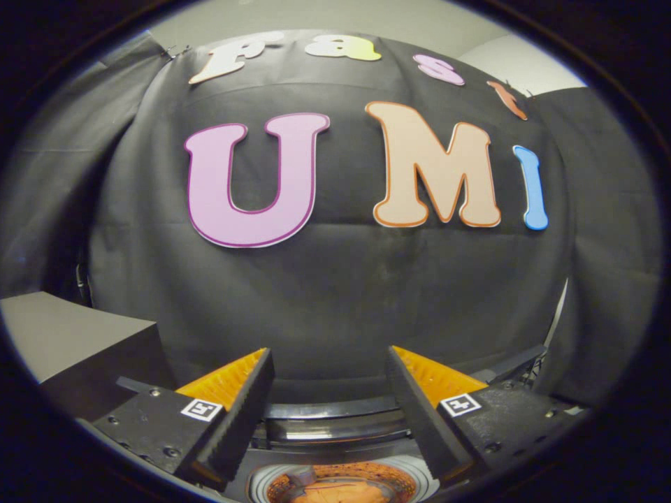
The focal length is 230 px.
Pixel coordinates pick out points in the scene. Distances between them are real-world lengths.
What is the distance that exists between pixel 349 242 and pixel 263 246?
0.508 ft

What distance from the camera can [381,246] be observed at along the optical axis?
16.31 inches

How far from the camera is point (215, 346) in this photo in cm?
39.6

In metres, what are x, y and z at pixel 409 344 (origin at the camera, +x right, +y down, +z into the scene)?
(0.159, 0.226, 0.431)

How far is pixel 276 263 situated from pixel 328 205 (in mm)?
152

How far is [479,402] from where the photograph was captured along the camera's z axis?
0.055m

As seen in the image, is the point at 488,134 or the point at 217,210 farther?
the point at 488,134

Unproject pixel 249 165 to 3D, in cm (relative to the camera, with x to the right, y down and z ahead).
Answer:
(-16.5, -19.2, 39.1)

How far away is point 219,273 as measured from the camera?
1.298 feet

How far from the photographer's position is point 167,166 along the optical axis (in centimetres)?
37.9

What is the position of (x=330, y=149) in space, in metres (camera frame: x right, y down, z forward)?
(-0.008, -0.223, 0.398)

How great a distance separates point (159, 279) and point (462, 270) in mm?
652

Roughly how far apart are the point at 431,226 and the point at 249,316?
409 mm

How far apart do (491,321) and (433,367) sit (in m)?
0.502

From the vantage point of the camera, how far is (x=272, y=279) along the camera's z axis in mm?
403

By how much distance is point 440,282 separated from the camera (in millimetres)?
430

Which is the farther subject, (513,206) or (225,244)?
(513,206)

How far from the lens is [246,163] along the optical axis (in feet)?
1.280

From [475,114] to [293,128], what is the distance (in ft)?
1.694

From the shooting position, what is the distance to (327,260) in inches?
16.05

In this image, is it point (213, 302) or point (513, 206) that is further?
point (513, 206)
